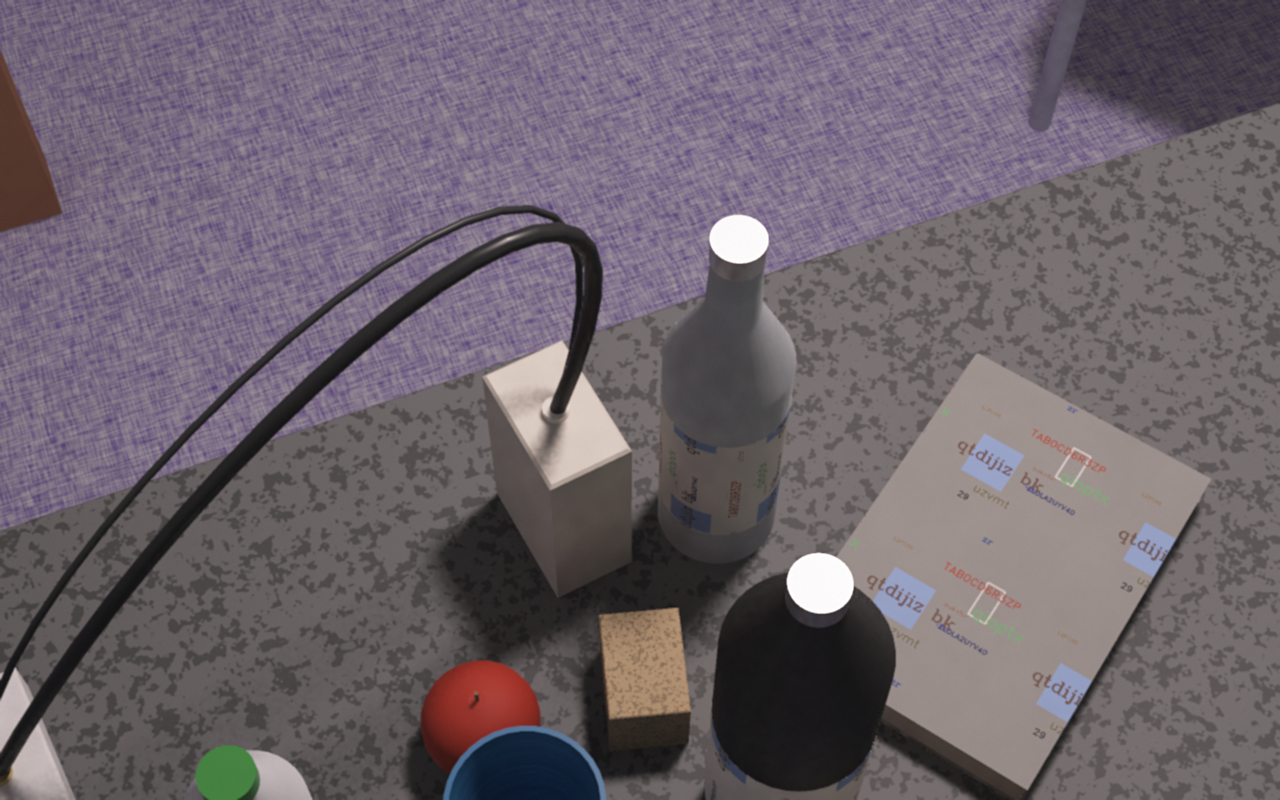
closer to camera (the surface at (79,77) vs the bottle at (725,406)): The bottle at (725,406)
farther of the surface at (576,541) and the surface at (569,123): The surface at (569,123)
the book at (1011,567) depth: 47.5 in
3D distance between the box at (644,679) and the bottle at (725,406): 7.1 in
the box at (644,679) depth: 44.9 in
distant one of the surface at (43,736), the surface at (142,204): The surface at (142,204)
